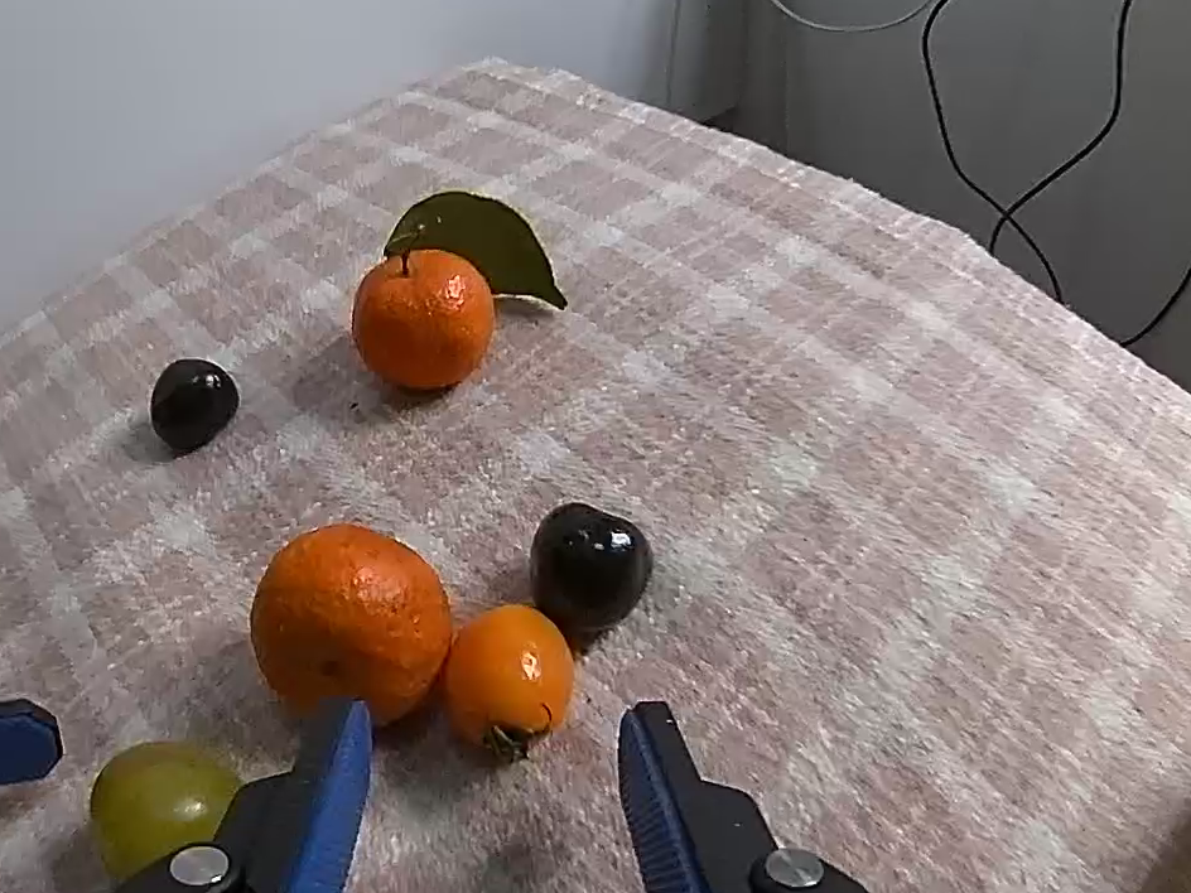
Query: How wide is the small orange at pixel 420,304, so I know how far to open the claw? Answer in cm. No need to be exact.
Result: 4
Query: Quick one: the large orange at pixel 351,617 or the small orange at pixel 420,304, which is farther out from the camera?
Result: small orange
